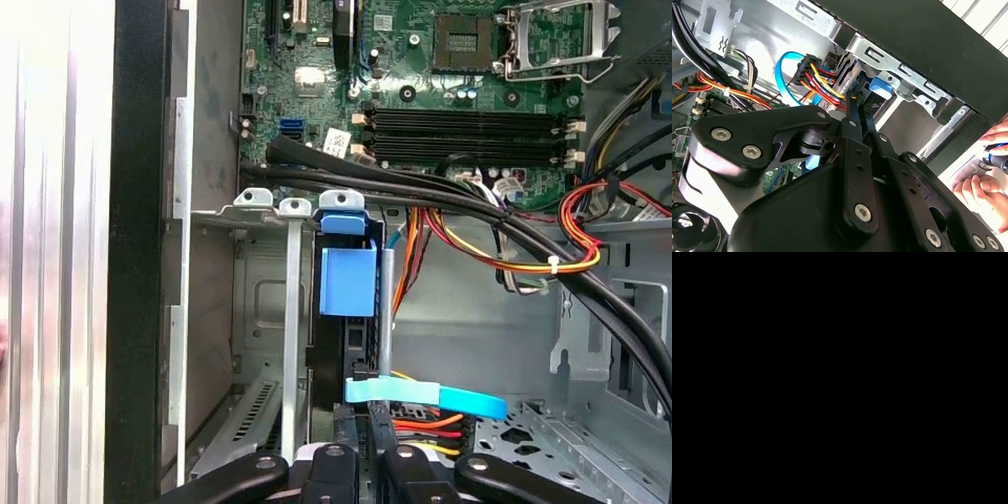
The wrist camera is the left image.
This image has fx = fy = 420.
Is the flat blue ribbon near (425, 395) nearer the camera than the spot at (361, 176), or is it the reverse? the flat blue ribbon near (425, 395)
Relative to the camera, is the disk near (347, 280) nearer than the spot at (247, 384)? yep
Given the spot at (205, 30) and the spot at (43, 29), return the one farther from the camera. the spot at (43, 29)
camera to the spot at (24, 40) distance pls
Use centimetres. 32.2 centimetres
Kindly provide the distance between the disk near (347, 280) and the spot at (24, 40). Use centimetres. 34.5 centimetres
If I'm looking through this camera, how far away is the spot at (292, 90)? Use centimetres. 29.9 centimetres
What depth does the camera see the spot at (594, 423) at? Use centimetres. 27.3 centimetres
